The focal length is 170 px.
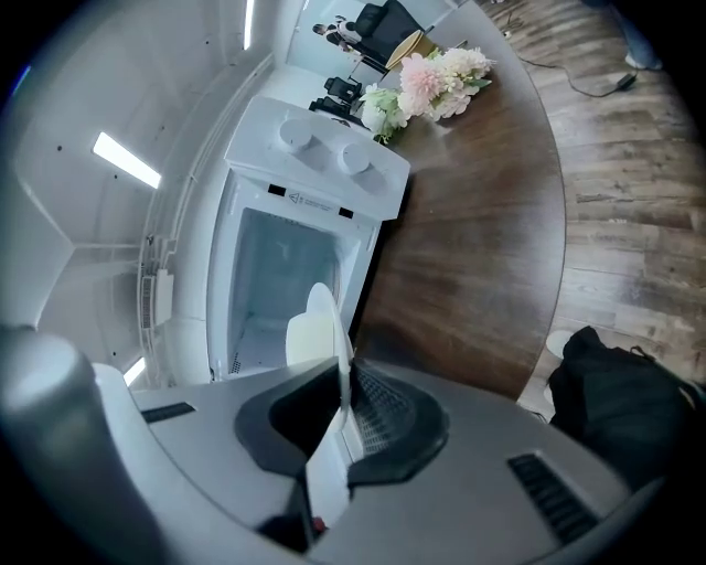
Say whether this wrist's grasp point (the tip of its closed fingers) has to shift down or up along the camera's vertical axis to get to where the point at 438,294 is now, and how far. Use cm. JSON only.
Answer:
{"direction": "up", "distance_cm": 3.6}

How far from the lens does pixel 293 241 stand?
18.40 inches

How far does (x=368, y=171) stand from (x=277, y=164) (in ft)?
0.385

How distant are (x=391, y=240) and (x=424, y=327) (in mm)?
150

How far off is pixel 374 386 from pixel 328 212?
0.223 meters

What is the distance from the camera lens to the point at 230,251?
0.638 feet

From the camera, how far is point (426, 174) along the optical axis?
0.700 ft

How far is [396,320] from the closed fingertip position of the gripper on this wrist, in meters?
0.137

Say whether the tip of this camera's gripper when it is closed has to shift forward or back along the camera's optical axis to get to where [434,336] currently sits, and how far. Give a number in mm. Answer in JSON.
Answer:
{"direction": "forward", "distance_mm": 63}

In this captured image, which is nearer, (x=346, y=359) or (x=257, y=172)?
(x=346, y=359)

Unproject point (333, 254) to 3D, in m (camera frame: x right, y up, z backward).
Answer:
(-0.041, 0.055, -0.371)

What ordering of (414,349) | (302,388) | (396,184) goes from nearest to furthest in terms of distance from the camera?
(302,388), (414,349), (396,184)

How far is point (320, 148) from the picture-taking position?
0.171 m

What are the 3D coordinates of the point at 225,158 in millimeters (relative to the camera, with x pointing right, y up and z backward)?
(-142, 136, -137)

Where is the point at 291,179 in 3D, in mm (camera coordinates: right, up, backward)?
(-74, 123, -181)

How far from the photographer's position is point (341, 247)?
0.341 metres

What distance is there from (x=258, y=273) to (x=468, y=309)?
19.70 inches

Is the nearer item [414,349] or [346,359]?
[346,359]

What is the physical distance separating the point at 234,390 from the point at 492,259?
0.669 feet

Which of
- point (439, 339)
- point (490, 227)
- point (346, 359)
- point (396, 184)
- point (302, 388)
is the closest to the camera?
point (302, 388)

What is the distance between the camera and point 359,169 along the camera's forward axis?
186 millimetres

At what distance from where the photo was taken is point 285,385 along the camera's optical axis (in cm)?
6.5

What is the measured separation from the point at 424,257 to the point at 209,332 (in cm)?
33.3

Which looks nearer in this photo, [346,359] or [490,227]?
[346,359]

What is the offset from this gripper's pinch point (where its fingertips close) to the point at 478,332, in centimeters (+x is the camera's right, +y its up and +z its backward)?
(12.3, 0.4, -2.1)

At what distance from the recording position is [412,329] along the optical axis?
199 mm

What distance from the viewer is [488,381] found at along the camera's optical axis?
4.23 inches
